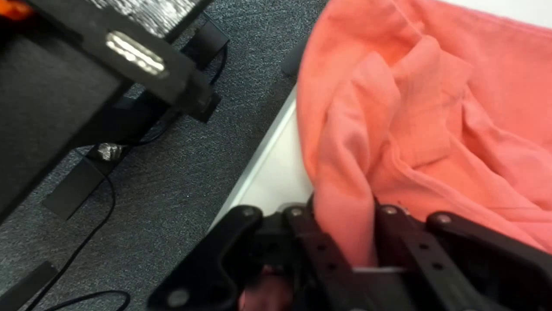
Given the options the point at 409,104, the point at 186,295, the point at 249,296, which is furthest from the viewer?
the point at 409,104

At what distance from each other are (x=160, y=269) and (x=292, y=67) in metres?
0.69

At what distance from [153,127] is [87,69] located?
754 mm

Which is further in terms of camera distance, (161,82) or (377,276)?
(161,82)

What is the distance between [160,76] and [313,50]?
0.08m

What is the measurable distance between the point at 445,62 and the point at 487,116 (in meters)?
0.04

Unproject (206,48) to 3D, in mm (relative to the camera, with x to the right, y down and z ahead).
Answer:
(-183, -280, 833)

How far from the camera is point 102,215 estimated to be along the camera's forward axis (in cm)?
87.4

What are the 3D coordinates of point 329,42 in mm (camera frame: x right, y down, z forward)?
(28, -58, 165)

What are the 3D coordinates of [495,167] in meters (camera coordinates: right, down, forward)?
(0.124, 0.007, 0.180)

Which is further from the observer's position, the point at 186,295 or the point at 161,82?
the point at 161,82

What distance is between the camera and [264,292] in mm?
114

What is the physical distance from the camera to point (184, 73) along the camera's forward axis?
112 millimetres

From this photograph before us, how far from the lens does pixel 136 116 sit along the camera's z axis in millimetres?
719

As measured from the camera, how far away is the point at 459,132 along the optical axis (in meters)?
0.18

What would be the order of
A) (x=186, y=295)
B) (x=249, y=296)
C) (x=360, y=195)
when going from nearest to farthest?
(x=186, y=295)
(x=249, y=296)
(x=360, y=195)

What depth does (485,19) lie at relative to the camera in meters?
0.18

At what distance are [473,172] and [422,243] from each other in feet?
0.33

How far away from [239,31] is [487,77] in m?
0.78

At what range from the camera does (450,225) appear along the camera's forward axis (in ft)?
0.38

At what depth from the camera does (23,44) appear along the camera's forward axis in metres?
0.14

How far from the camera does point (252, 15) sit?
0.87 metres

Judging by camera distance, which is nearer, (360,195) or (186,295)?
(186,295)
